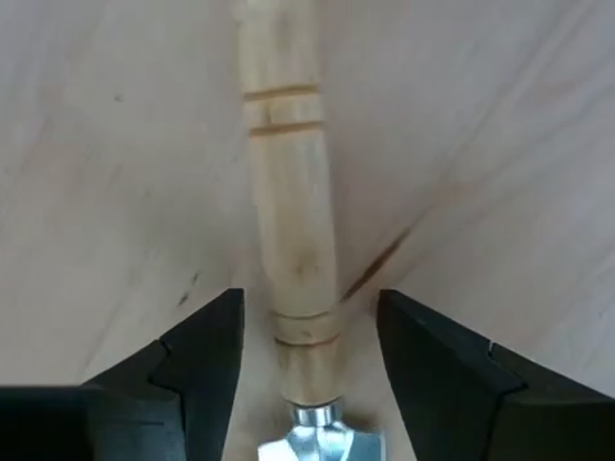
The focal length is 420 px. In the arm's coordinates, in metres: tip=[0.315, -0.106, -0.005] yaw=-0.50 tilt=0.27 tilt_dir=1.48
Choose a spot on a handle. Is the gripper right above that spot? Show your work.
Handle: at (291, 231)
Spot straight below the gripper: (310, 306)
Error right in the image ≈ -0.004 m
Error up in the image ≈ 0.020 m
Image right, in the arm's axes = (cos(yaw), sin(yaw)) = (cos(-0.50), sin(-0.50)) = (0.878, -0.479)
Image up, in the arm's axes = (-sin(yaw), cos(yaw)) = (0.479, 0.878)
Move = error right × image right + error up × image up = -0.004 × (0.878, -0.479) + 0.020 × (0.479, 0.878) = (0.006, 0.019) m
Goal = tip + move = (0.315, -0.106) + (0.006, 0.019) = (0.321, -0.087) m
Length of the move = √(0.006² + 0.019²) = 0.01992 m
Lined up (within 0.02 m)? 0.01992 < 0.02, so yes
